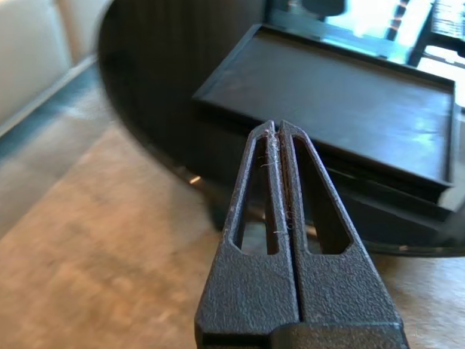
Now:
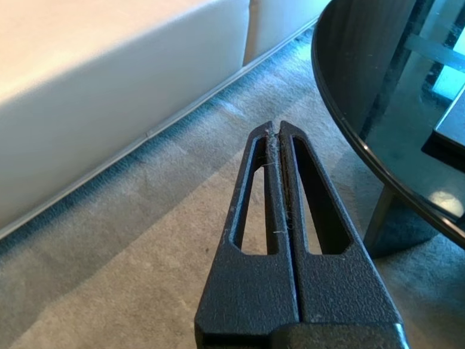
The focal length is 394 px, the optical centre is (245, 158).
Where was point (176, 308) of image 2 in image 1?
[16, 332]
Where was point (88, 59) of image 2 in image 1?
out of view
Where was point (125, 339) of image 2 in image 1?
out of view
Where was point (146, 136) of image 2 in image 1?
out of view
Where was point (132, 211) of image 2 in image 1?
out of view
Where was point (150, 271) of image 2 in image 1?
out of view
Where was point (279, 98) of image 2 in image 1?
hidden
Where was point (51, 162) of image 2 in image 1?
out of view
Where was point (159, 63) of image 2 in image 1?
out of view
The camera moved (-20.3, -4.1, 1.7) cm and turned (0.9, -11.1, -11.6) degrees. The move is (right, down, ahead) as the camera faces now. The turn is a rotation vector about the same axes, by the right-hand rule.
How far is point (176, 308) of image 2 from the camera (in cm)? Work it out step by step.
In image 1: (16, 332)
Lens distortion: small
With the camera's turn undone = (16, 332) rotated by (-0.9, 11.1, 11.6) degrees = (80, 285)
Disparity in x = 80 - 176 = -96 px
Pixels from centre = 80 - 245 = -165 px
Depth = (focal length * move right - pixels from centre * move ahead) / disparity = (394 * (-20.3) - (-165) * 1.7) / (-96) = (-7998.2 - (-280.5)) / (-96) = -7717.7 / (-96) = 80.4 cm
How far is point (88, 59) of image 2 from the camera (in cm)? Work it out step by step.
In image 1: out of view, so can't triangulate
Depth ~ 67.4 cm
